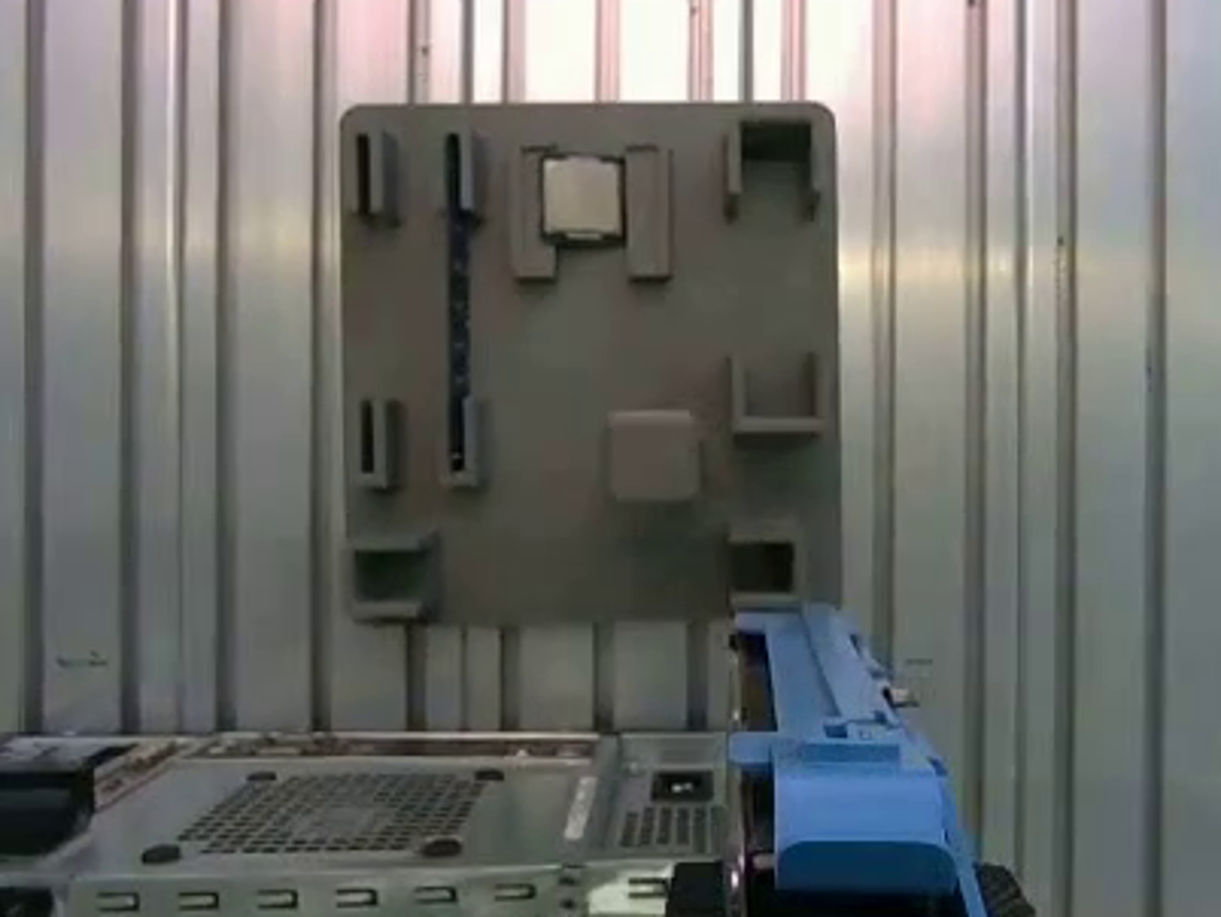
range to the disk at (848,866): 12 cm.
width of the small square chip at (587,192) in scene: 3 cm.
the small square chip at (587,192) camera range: 50 cm.
